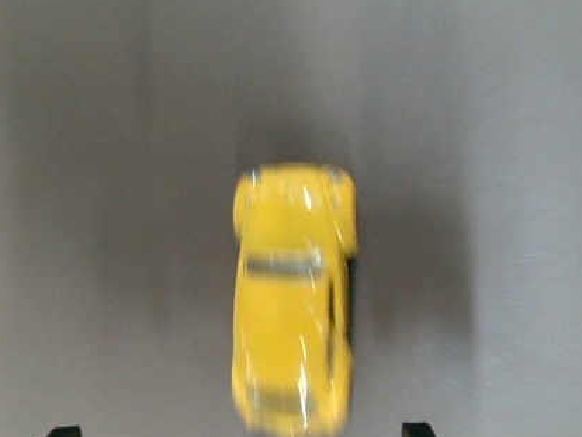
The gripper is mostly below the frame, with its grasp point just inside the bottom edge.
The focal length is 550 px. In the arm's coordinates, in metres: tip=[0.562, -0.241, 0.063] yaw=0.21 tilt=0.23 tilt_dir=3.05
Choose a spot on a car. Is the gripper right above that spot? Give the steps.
Car: pixel (294, 302)
Spot straight below the gripper: (271, 393)
Error right in the picture ≈ 0.009 m
Error up in the picture ≈ 0.033 m
Picture right, in the arm's axes = (cos(yaw), sin(yaw)) = (cos(0.21), sin(0.21)) = (0.978, 0.208)
Picture up, in the arm's axes = (-sin(yaw), cos(yaw)) = (-0.208, 0.978)
Move = error right * picture right + error up * picture up = 0.009 * (0.978, 0.208) + 0.033 * (-0.208, 0.978) = (0.002, 0.034) m
Target = tip + move = (0.562, -0.241) + (0.002, 0.034) = (0.564, -0.207) m
Distance to move = sqrt(0.002^2 + 0.034^2) = 0.034 m
Lined up (within 0.02 m)? 0.034 >= 0.02, so no
